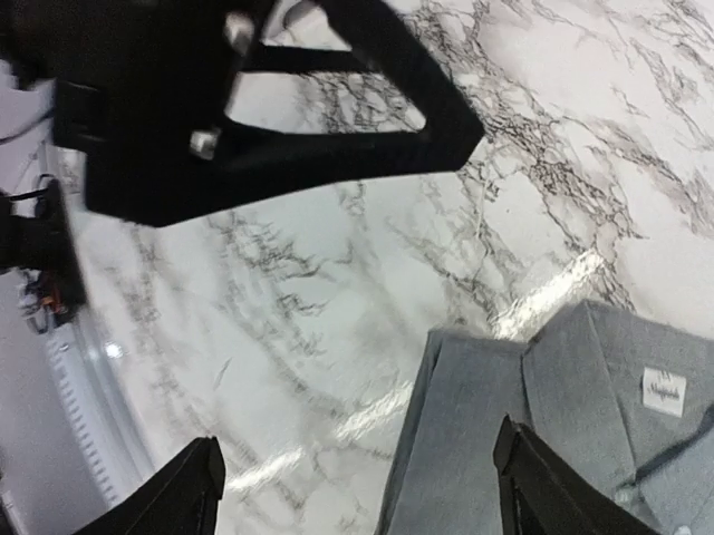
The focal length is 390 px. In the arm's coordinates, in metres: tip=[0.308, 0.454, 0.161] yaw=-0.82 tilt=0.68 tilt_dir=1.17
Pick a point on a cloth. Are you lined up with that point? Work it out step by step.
Cloth: pixel (571, 383)
Where the gripper would land if lowered straight down: (420, 382)
Gap right in the picture ≈ 0.088 m
Gap up in the picture ≈ -0.001 m
Picture right, in the arm's axes = (cos(yaw), sin(yaw)) = (cos(-0.82), sin(-0.82)) = (0.682, -0.731)
Picture up, in the arm's axes = (-sin(yaw), cos(yaw)) = (0.731, 0.682)
Move = gap right * picture right + gap up * picture up = 0.088 * (0.682, -0.731) + (-0.001) * (0.731, 0.682) = (0.059, -0.065) m
New position = tip + move = (0.308, 0.454) + (0.059, -0.065) = (0.367, 0.389) m
Length of the move = sqrt(0.059^2 + (-0.065)^2) = 0.088 m
Lined up (within 0.02 m)? 0.088 >= 0.02, so no
